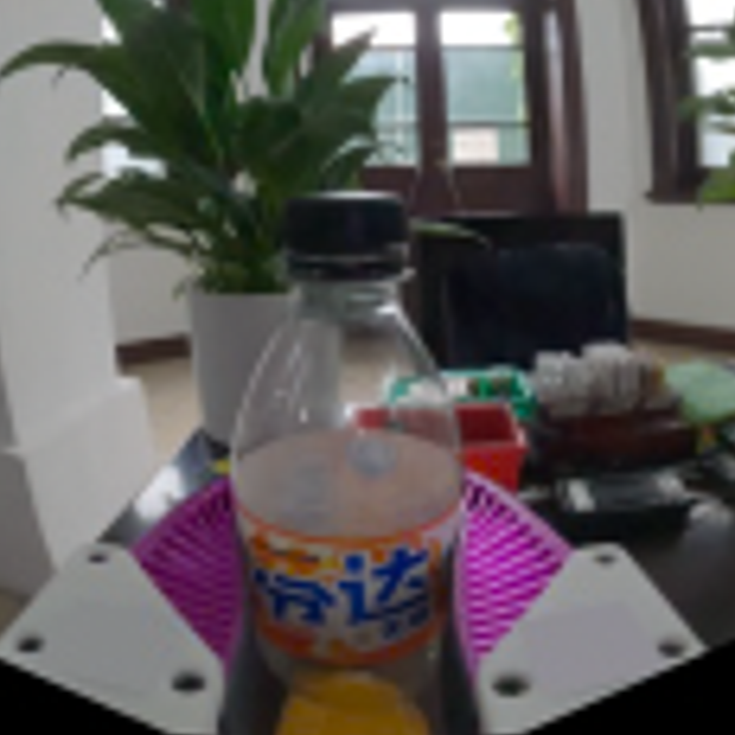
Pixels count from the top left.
does the white pillar at (x=28, y=111) sit closer to the lens than the point at (x=603, y=488) does
Answer:
no
I'm wondering how far the white pillar at (x=28, y=111) is from the point at (x=603, y=3). Round it.
Answer:
11 feet
Where along the depth axis is the point at (x=603, y=3), counting from the camera? Round it.
Answer:
9 feet
Which is at less depth: the point at (x=597, y=86) or the point at (x=603, y=399)?
Answer:
the point at (x=603, y=399)
What's the distance to the point at (x=661, y=67) from the camera position? Round it.
Answer:
9 feet
Would you say the point at (x=655, y=105) sits under 6 feet away from the camera?
Answer:
no
Find the real distance, not the image one, between the point at (x=655, y=105) and the point at (x=501, y=175). Round it.
Answer:
4 feet
Give the 3D distance separating the point at (x=603, y=488) and the point at (x=597, y=86). Round it.
Answer:
11 feet
